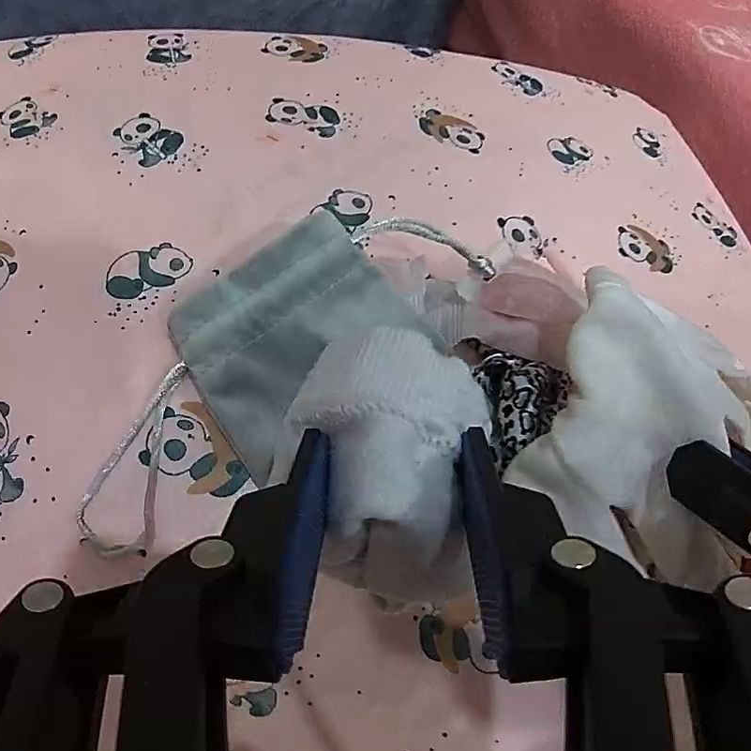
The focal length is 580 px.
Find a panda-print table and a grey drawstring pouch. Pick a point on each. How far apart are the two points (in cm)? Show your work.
Panda-print table: at (8, 208), depth: about 19.5 cm
Grey drawstring pouch: at (282, 312), depth: about 18.0 cm
Gap across the image: about 12.9 cm
Depth gap = 19.5 - 18.0 = 1.5 cm
Total distance = sqrt(gap across the image^2 + depth gap^2) = sqrt(12.9^2 + 1.5^2) = 13.0 cm
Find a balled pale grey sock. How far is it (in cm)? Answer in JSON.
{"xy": [394, 434], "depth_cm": 11.4}
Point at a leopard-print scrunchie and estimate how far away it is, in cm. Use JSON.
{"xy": [516, 396], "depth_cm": 17.8}
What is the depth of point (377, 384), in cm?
12.0
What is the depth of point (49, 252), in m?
0.189
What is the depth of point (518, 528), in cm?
8.5
